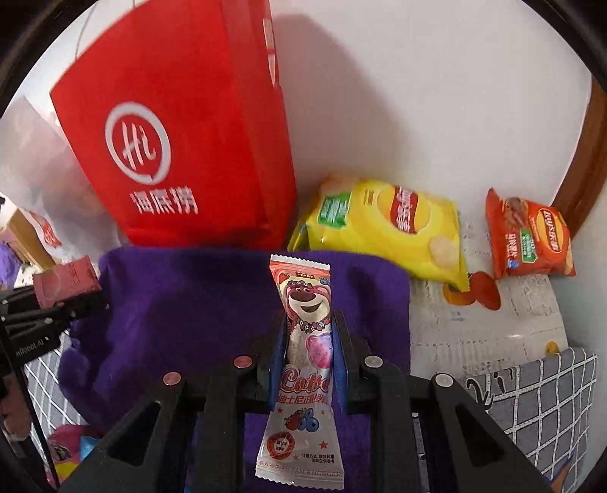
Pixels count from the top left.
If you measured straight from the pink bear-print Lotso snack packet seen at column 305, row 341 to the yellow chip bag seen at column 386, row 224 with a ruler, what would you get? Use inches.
About 6.1 in
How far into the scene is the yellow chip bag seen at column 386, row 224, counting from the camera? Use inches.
About 8.6 in
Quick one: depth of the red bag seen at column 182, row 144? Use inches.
About 5.5 in
